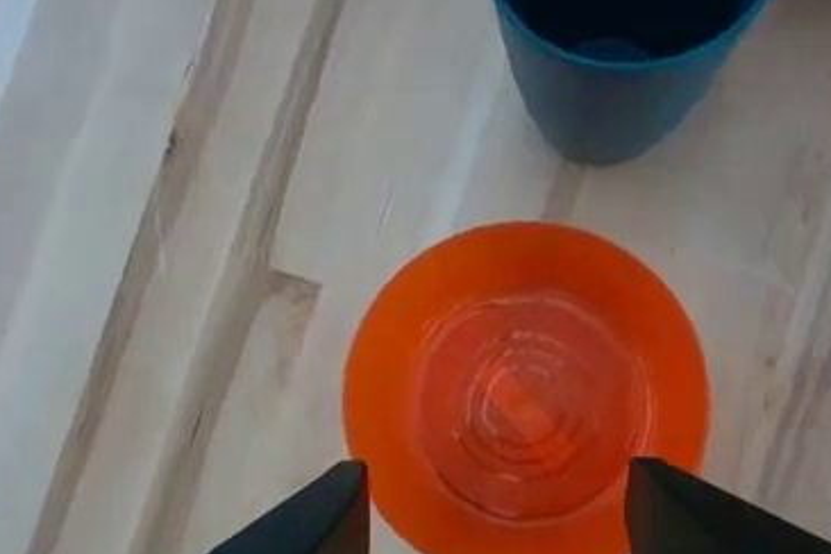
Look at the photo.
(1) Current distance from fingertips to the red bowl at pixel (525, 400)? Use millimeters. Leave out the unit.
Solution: 174
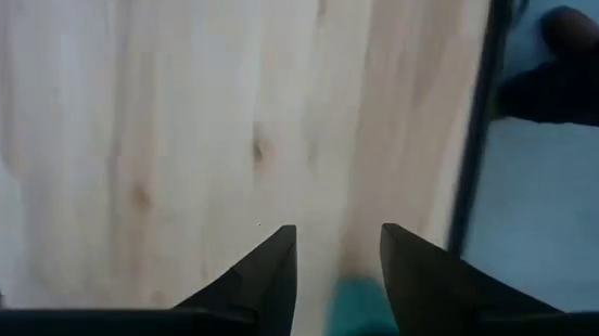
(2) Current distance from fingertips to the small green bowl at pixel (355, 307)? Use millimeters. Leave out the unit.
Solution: 200
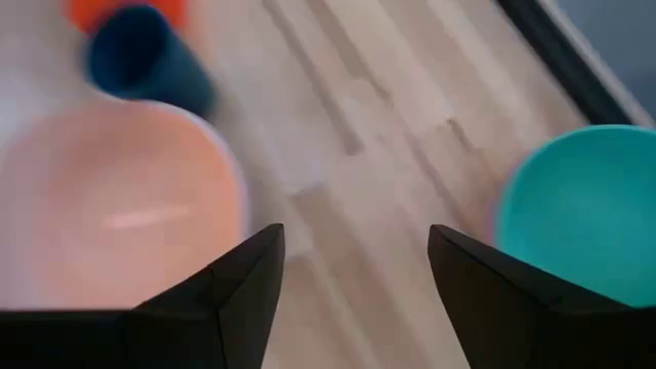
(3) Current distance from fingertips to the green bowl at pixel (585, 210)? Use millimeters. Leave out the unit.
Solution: 272
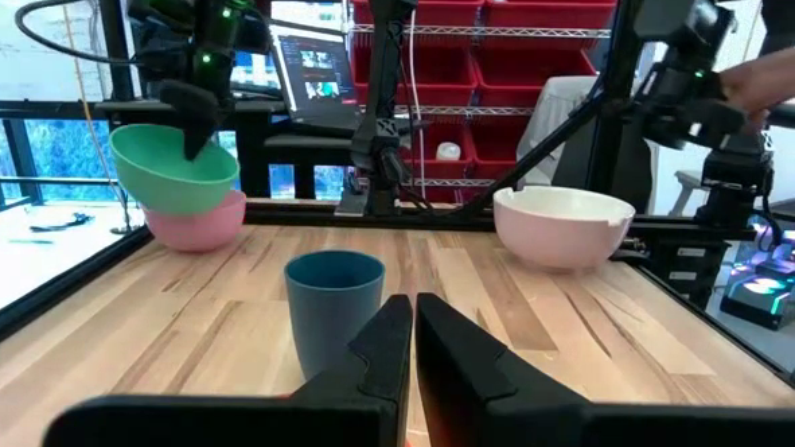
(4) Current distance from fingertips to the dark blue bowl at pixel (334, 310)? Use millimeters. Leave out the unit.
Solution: 198
